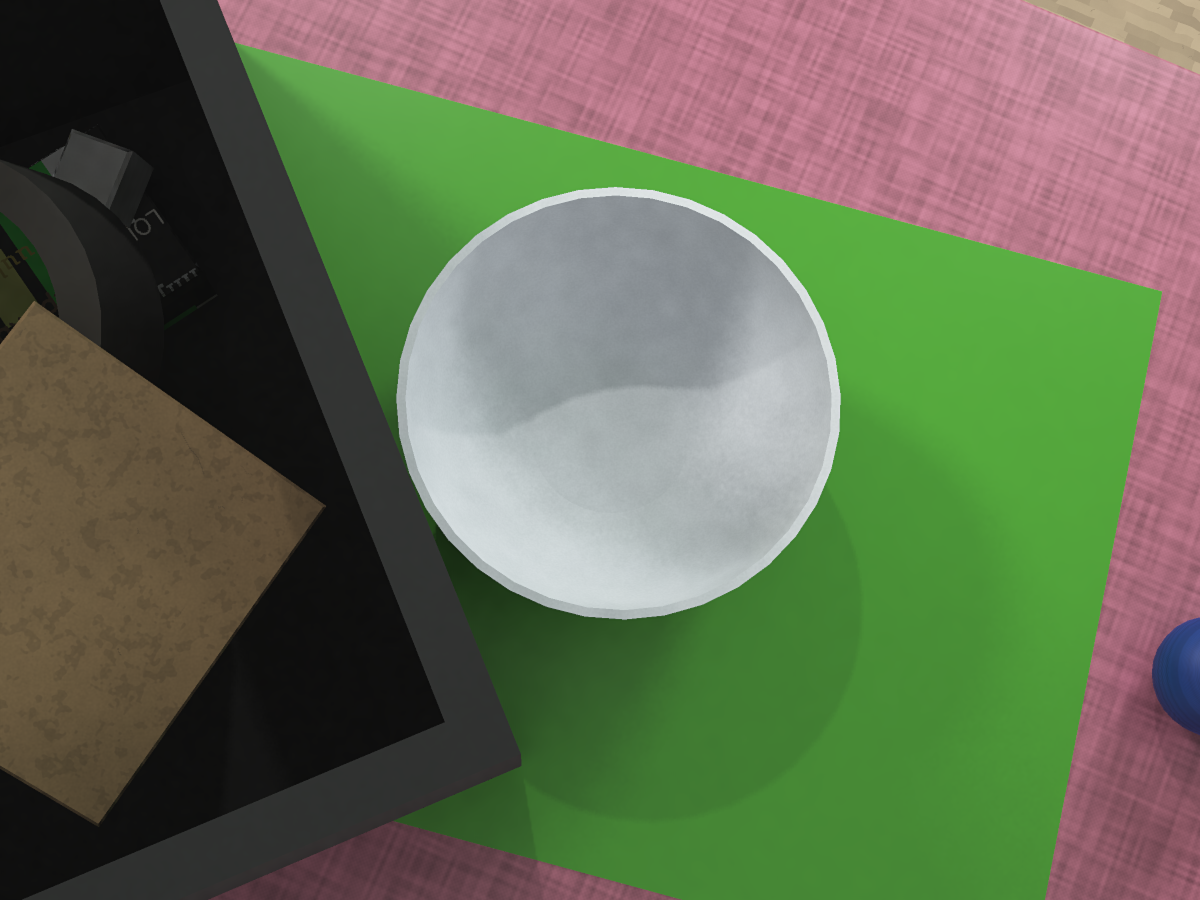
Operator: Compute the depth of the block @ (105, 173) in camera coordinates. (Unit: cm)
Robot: 52.7 centimetres
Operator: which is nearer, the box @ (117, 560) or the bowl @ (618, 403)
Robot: The box
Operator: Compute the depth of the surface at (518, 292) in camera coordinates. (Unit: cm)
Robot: 55.8 centimetres
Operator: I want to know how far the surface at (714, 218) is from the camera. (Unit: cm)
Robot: 52.9 centimetres
